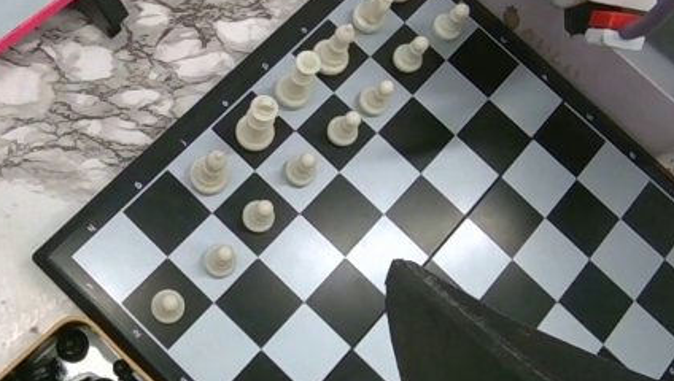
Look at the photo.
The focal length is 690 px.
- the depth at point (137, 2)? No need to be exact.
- 0.38 metres
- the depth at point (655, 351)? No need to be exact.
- 0.39 metres
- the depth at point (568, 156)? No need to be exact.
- 0.41 metres
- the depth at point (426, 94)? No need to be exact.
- 0.39 metres
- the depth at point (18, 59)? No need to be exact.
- 0.35 metres
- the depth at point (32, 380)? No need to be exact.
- 0.30 metres
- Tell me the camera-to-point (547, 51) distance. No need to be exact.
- 0.42 metres
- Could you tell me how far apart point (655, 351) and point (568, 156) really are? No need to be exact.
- 0.11 metres
